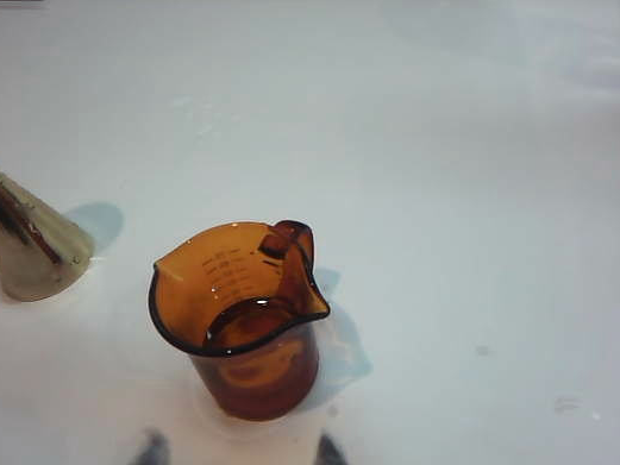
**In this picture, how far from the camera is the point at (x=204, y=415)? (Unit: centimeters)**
Around 22.5cm

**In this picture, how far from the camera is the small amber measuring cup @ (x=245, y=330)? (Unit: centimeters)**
Around 23.1cm

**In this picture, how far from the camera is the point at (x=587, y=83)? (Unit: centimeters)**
Around 33.7cm

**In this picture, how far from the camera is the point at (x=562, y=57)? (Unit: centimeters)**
Around 35.7cm

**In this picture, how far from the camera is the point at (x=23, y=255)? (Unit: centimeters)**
Around 26.8cm

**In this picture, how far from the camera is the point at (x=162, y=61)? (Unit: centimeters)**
Around 43.0cm

